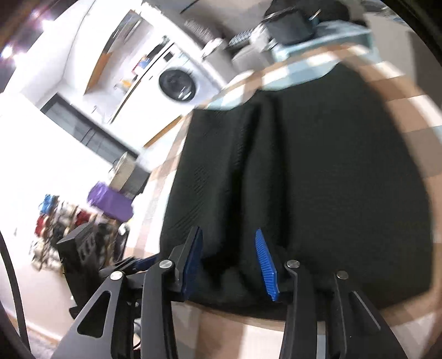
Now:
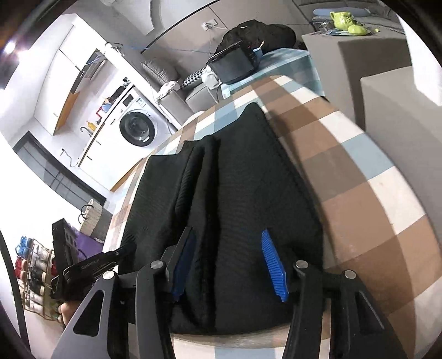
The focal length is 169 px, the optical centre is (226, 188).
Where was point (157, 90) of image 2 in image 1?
[201, 48]
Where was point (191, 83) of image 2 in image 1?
[239, 43]
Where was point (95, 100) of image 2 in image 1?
[130, 59]
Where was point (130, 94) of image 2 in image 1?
[170, 51]
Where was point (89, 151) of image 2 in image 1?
[123, 107]
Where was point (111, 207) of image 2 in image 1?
[143, 162]
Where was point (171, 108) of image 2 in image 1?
[216, 66]
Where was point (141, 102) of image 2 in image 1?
[182, 59]
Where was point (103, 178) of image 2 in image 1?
[137, 134]
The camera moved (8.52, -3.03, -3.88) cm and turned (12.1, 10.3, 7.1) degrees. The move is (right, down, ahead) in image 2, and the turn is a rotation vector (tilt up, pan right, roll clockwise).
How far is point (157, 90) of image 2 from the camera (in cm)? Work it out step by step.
Same point in image 1: (201, 48)
Lens distortion: too large to triangulate
Depth by eye ≈ 162.2 cm
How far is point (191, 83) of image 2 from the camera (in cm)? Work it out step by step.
Same point in image 1: (239, 43)
Lens distortion: too large to triangulate
Depth by eye ≈ 157.6 cm
